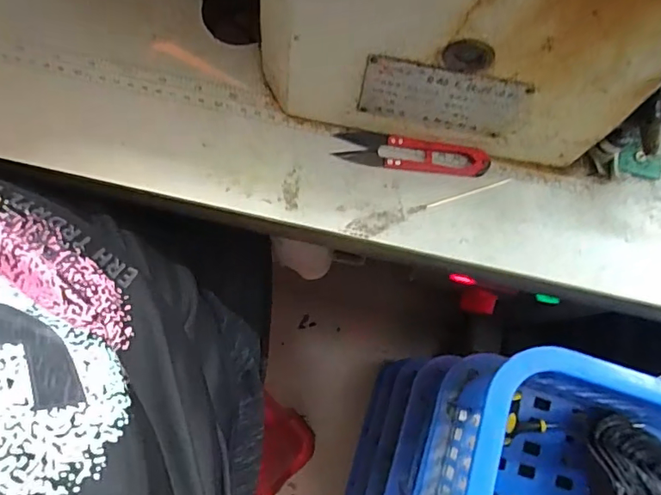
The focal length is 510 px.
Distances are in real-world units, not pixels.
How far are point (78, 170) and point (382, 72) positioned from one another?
0.675 ft

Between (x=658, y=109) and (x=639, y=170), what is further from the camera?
(x=639, y=170)

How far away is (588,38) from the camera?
0.224 meters

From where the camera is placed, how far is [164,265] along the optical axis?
37.7 centimetres

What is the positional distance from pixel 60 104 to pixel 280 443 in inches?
26.35

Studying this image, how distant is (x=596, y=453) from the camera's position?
0.406 m

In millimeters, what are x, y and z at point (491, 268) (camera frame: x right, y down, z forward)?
(104, 14, 330)

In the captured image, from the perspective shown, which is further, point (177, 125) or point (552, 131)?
point (177, 125)

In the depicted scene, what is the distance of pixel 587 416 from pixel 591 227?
22.7 cm

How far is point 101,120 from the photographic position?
34.5cm

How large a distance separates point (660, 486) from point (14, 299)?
0.435 m

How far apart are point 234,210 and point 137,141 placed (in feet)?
0.267

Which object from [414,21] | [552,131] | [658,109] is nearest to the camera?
[414,21]

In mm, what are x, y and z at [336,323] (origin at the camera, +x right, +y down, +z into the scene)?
(11, 152, 1022)

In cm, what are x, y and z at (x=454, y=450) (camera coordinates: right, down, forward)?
(11.0, 18.1, 45.3)

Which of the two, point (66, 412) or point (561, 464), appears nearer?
point (66, 412)

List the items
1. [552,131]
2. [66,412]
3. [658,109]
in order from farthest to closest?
[552,131] → [658,109] → [66,412]

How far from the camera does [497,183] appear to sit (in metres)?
0.344

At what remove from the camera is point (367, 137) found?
347 millimetres

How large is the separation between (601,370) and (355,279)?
0.666 m

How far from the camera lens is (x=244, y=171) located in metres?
0.341

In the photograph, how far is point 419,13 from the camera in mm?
229

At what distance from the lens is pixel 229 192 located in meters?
0.336
